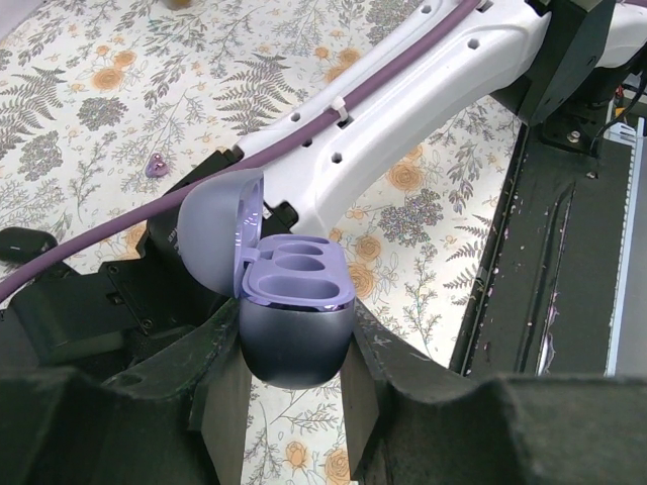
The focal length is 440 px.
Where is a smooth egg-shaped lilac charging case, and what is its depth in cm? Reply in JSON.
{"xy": [280, 272], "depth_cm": 10.6}
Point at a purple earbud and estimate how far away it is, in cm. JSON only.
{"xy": [156, 167], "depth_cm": 50.9}
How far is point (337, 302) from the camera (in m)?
0.10
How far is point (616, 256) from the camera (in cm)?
46.1
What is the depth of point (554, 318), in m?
0.43
